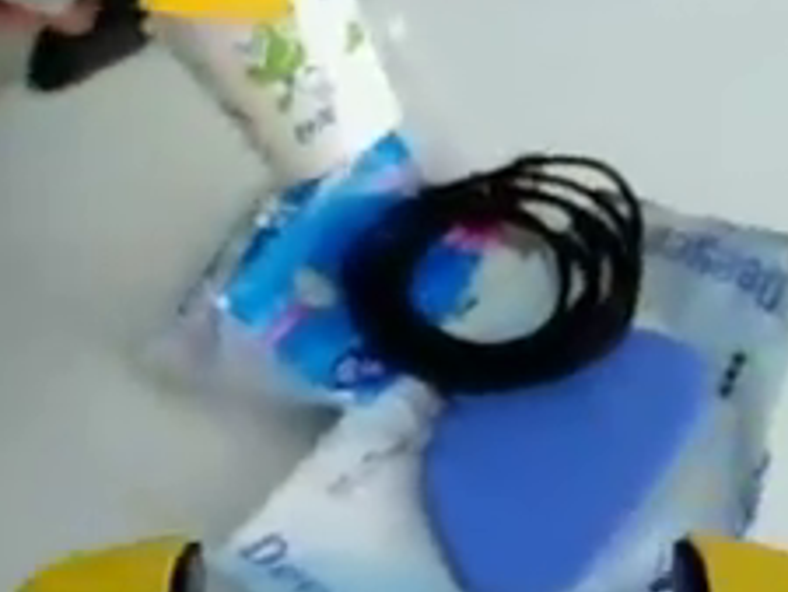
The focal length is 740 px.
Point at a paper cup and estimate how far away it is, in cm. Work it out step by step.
Location: (302, 85)
Edges: (225, 108), (359, 7)
Span in pixels = √((359 − 225)² + (108 − 7)²) = 168 px
Actual span ≈ 5.8 cm
Distance from the camera = focal length × actual span ÷ span in pixels = 740 × 5.8 ÷ 168 = 25.5 cm
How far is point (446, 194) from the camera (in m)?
0.306
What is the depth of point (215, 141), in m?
0.397
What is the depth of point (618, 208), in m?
0.282
